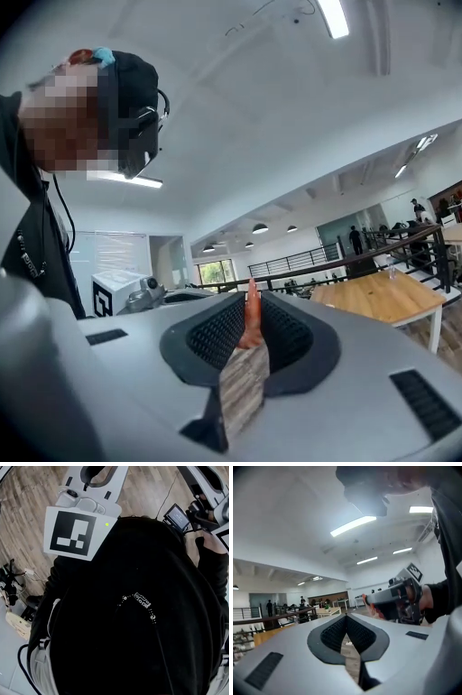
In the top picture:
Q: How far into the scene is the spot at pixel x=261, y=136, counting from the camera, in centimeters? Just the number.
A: 209.8
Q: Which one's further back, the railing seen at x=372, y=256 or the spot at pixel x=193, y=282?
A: spot at pixel x=193, y=282
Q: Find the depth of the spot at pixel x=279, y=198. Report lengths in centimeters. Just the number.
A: 188.7
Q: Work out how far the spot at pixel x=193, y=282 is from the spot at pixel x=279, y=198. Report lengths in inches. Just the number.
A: 106.3
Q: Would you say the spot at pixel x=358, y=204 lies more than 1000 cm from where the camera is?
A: No.
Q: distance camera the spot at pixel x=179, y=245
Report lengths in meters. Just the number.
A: 3.490
